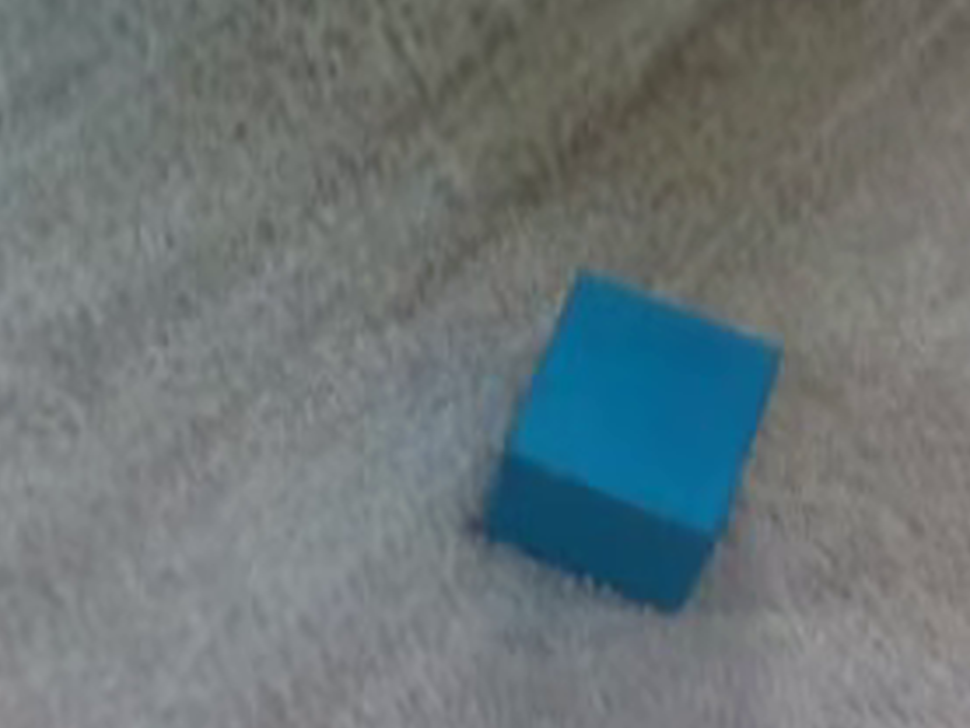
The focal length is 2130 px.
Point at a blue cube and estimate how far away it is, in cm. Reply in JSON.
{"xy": [663, 477], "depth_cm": 31.0}
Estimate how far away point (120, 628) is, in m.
0.326
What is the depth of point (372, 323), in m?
0.351
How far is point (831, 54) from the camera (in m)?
0.378
